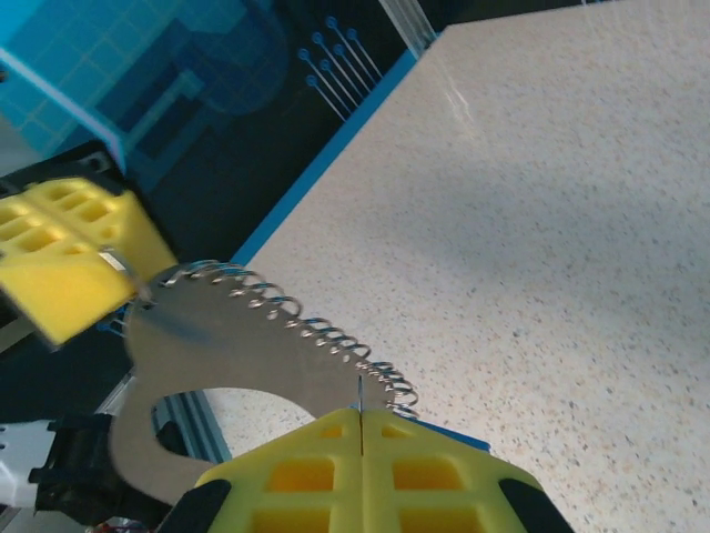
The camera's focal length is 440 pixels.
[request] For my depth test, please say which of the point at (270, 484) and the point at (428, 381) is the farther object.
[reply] The point at (428, 381).
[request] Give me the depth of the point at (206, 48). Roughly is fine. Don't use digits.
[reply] Sixty-five centimetres.
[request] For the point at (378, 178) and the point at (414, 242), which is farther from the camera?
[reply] The point at (378, 178).
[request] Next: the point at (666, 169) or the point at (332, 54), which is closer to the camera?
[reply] The point at (666, 169).
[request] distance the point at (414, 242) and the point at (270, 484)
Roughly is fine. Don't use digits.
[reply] Forty-four centimetres.
